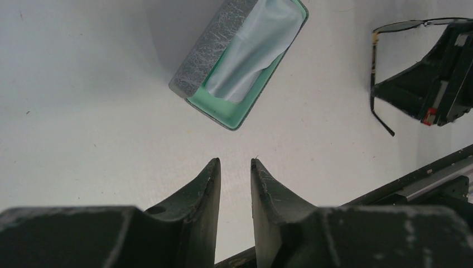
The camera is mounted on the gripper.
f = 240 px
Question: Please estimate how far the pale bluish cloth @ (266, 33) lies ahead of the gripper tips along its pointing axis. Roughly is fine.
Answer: 18cm.

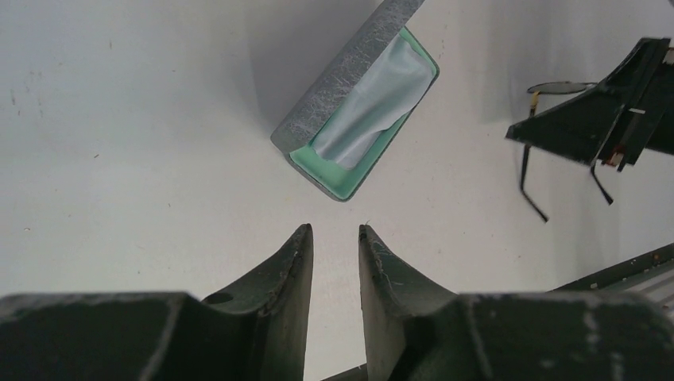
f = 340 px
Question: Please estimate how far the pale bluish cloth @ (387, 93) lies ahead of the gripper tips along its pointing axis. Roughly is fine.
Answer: 19cm.

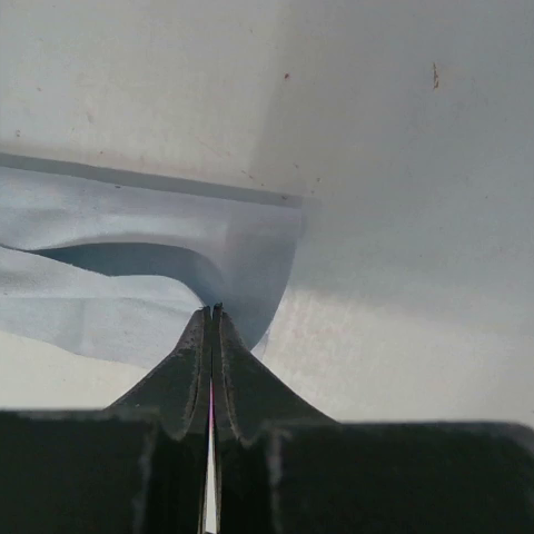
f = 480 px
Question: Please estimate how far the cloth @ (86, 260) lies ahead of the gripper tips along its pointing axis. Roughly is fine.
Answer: 3cm.

